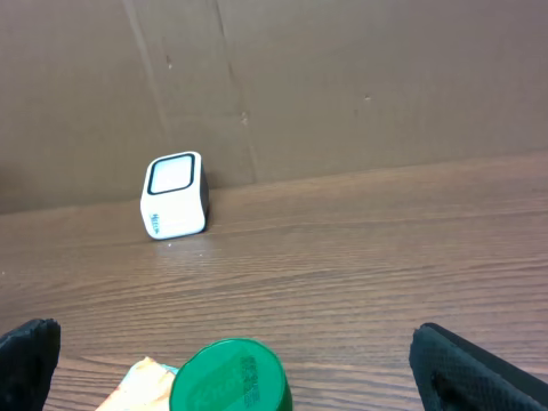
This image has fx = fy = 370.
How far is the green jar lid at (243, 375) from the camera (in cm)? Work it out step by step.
True size ≈ 6.2 cm
Edge pixels: (177, 375), (284, 375)
Size in pixels = 284 − 177 = 107 px
Distance = focal length × true size / size in pixels = 370 × 6.2 / 107 = 21.4 cm
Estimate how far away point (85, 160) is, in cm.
72.7
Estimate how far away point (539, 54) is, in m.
0.47
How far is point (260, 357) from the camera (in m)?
0.21
